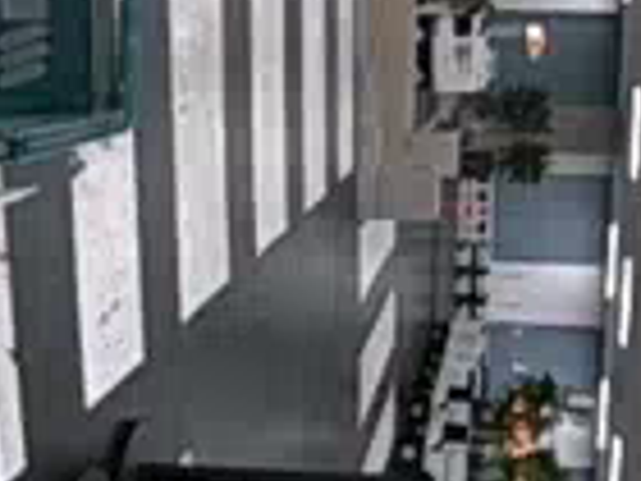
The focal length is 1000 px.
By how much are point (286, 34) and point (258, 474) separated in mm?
2326

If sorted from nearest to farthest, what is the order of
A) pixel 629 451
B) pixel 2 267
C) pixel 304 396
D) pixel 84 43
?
pixel 84 43 → pixel 2 267 → pixel 304 396 → pixel 629 451

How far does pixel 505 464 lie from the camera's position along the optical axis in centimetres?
1048.2

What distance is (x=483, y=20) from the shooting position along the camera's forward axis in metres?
9.467

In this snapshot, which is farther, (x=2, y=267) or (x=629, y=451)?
(x=629, y=451)

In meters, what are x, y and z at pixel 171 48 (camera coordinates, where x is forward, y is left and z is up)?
(3.178, 0.455, 0.604)

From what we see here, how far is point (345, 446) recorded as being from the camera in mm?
6619

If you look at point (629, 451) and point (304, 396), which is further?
point (629, 451)

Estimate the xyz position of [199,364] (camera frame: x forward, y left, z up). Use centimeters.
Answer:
(355.2, 41.2, -43.4)

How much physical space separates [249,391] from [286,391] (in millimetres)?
646

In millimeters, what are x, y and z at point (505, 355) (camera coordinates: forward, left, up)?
(13452, -2566, -1572)

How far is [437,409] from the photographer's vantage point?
9896 millimetres

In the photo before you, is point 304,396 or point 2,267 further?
point 304,396

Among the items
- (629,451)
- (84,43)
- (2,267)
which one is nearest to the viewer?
(84,43)

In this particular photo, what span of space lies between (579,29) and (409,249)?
14.762 ft

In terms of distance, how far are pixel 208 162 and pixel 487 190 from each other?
32.675 ft

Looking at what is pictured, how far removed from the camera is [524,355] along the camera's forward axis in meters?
13.363

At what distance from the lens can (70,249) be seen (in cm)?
254.9

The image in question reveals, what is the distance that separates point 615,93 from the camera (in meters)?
12.631

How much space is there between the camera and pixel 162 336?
320.1cm

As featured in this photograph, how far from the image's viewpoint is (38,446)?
7.924 feet

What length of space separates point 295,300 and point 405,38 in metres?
2.913

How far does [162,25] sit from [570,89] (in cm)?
1046.9
